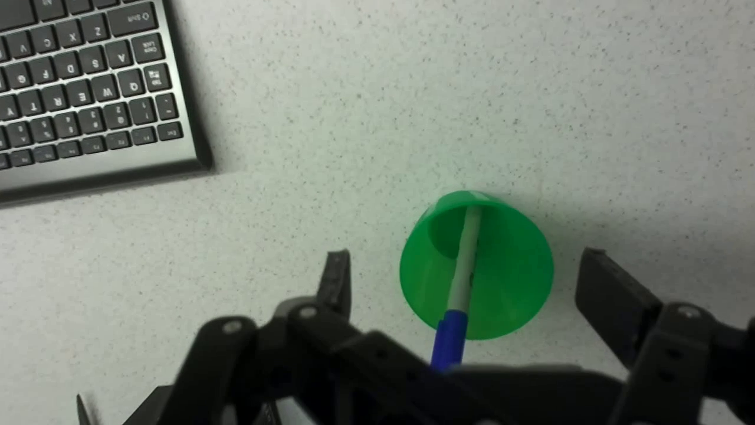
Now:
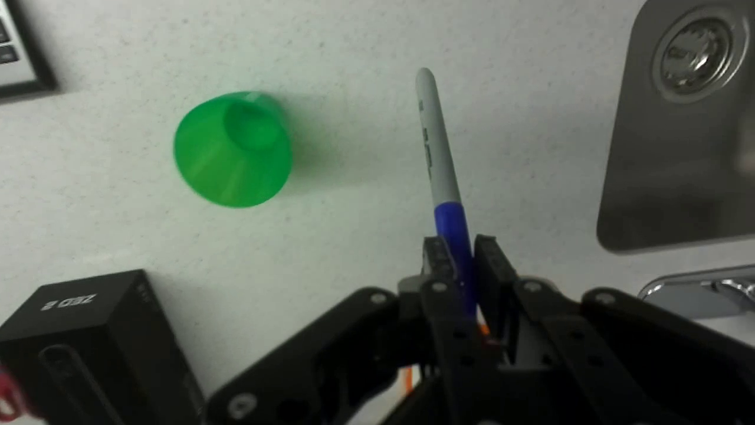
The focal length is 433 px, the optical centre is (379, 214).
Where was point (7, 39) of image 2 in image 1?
[176, 115]
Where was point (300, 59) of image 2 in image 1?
[489, 137]
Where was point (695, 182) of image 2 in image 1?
out of view
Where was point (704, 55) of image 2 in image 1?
out of view
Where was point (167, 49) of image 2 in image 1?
[335, 126]
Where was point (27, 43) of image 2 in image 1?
[193, 121]
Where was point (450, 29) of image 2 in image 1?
[694, 98]
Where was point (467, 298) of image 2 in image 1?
on the gripper
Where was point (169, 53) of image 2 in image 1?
[337, 130]
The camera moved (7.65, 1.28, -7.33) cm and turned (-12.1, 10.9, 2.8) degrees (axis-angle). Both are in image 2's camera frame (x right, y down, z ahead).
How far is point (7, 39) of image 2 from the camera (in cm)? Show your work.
In image 1: (176, 115)
Lens distortion: small
Corrected for the turn = (176, 115) rotated by (12.1, -10.9, -2.8) degrees = (33, 7)
Disparity in y = 7 - 39 = -32 px
Pixels from centre = 7 - 214 = -207 px
Depth = (focal length * move down - pixels from centre * move ahead) / disparity = (433 * 1.28 - (-207) * (-7.33)) / (-32) = (554.24 - 1517.31) / (-32) = -963.07 / (-32) = 30.1 cm
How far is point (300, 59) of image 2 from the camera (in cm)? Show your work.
In image 1: (489, 137)
Lens distortion: small
Corrected for the turn = (489, 137) rotated by (12.1, -10.9, -2.8) degrees = (402, 38)
Disparity in x = 402 - 300 = 102 px
Pixels from centre = 402 - 379 = 23 px
Depth = (focal length * move right - pixels from centre * move ahead) / disparity = (433 * 7.65 - 23 * (-7.33)) / 102 = (3312.45 - (-168.59)) / 102 = 3481.04 / 102 = 34.1 cm
